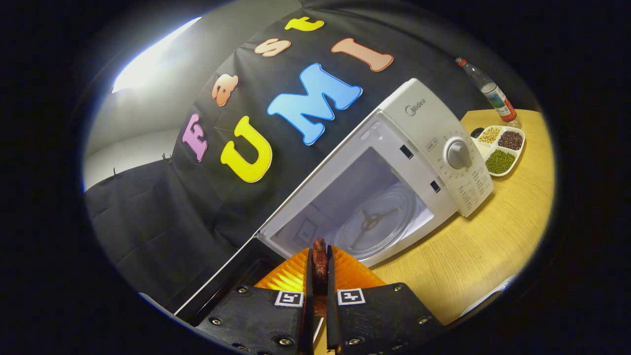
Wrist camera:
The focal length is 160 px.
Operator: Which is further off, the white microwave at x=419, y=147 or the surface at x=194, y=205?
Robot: The surface at x=194, y=205.
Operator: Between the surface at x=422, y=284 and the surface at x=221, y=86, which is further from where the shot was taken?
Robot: The surface at x=221, y=86.
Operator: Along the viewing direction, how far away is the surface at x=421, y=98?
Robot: 14.1 cm.
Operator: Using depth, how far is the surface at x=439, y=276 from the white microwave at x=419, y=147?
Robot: 21.7 cm.
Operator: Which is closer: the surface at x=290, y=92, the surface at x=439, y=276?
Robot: The surface at x=439, y=276.
